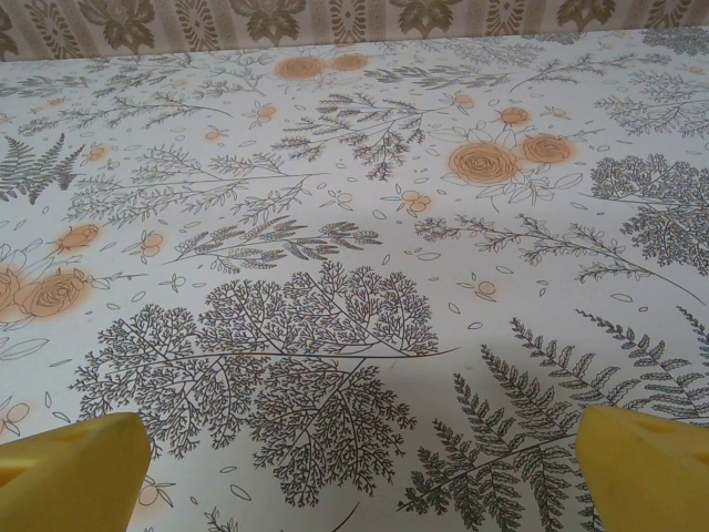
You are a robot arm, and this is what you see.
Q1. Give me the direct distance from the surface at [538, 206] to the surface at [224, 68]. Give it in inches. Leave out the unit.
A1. 10.9

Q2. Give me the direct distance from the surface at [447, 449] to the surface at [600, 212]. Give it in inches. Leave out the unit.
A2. 6.0

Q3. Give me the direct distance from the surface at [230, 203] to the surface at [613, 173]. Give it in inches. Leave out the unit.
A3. 8.6

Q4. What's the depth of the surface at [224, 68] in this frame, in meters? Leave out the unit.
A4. 0.357

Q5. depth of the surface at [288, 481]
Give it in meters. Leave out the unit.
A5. 0.152

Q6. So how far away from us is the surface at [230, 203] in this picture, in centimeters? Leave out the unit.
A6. 24.9

